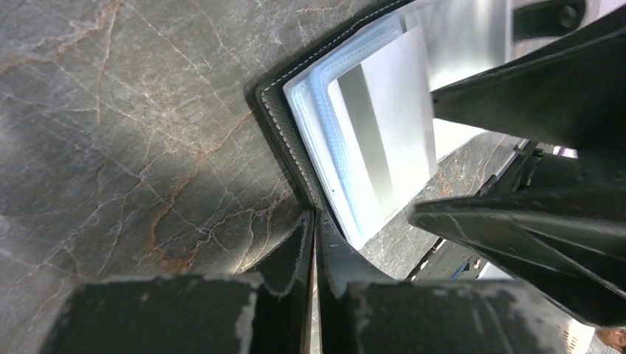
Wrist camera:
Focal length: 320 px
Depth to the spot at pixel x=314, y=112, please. ~123 mm
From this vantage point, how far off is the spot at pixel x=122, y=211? ~97 mm
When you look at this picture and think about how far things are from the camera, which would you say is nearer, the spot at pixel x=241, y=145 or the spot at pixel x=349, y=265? The spot at pixel x=349, y=265
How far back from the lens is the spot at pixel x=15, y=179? ~78 mm
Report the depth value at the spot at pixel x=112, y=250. ~98 mm
